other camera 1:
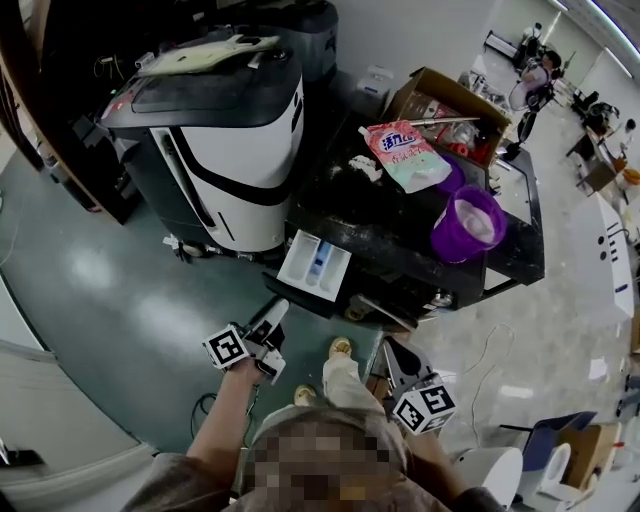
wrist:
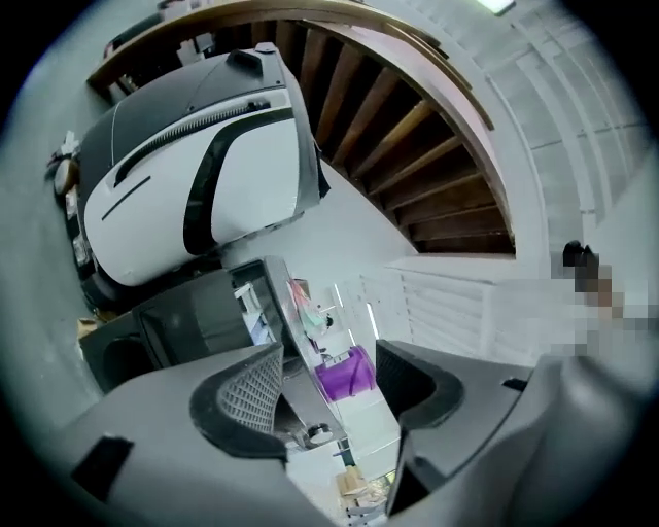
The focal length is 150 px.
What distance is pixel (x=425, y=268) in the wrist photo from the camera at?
171 cm or so.

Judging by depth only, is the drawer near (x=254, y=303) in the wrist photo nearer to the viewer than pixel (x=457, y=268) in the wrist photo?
yes

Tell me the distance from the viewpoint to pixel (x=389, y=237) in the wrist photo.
Roughly 183 cm.

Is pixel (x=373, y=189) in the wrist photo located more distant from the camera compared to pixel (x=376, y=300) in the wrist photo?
no

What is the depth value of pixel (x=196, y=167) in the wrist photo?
28 cm from the camera.

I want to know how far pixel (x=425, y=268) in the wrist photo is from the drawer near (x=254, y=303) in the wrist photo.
Approximately 197 cm.

